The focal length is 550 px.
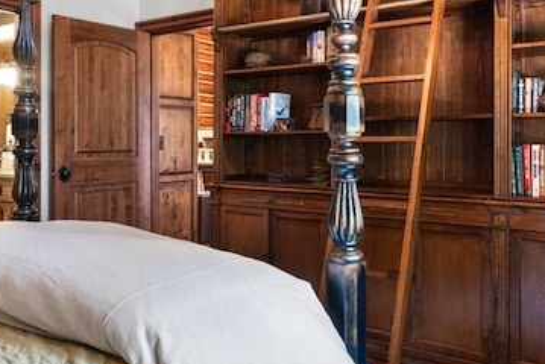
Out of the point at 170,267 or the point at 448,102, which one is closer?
the point at 170,267

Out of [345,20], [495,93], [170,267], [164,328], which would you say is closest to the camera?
[164,328]

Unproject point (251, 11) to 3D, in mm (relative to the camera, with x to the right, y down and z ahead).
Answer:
(-138, -1143, 3633)

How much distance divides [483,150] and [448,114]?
27 centimetres

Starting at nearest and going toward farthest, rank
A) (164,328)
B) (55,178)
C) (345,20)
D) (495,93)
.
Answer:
1. (164,328)
2. (345,20)
3. (495,93)
4. (55,178)

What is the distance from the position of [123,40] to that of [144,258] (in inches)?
128

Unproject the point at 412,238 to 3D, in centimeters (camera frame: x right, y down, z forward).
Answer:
(59, 24, 227)

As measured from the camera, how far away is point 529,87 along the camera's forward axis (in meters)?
2.43

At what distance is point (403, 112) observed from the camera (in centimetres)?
307

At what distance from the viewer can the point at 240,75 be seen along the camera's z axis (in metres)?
3.55

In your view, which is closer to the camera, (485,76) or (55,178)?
(485,76)

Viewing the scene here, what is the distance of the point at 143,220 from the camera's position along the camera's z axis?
173 inches

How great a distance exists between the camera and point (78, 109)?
3944 mm

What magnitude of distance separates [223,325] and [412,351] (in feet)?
6.38

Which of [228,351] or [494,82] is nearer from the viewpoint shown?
[228,351]

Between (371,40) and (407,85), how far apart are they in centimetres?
46

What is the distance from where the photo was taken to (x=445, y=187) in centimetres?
280

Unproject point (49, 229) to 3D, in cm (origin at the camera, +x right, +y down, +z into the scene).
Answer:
(-63, 13, 162)

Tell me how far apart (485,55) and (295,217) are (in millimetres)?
1361

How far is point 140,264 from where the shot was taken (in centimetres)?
123

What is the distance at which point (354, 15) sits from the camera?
1.48 metres

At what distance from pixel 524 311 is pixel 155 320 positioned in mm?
1962

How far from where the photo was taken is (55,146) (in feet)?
12.6
